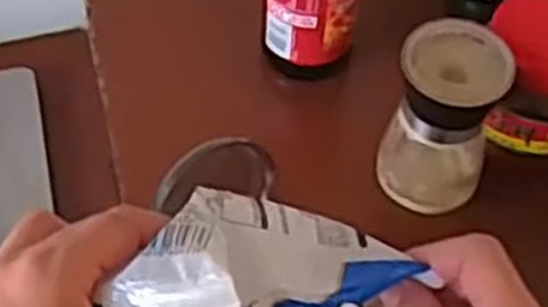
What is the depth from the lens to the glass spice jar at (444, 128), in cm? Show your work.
Opposite edges: (473, 21), (407, 209)
Real size across the line of sight ≈ 12.4 cm
Apparent size = √((473 − 407)² + (209 − 21)²) = 199 px
Focal length ≈ 950 px
Depth = focal length × real size / apparent size = 950 × 12.4 / 199 = 59.2 cm
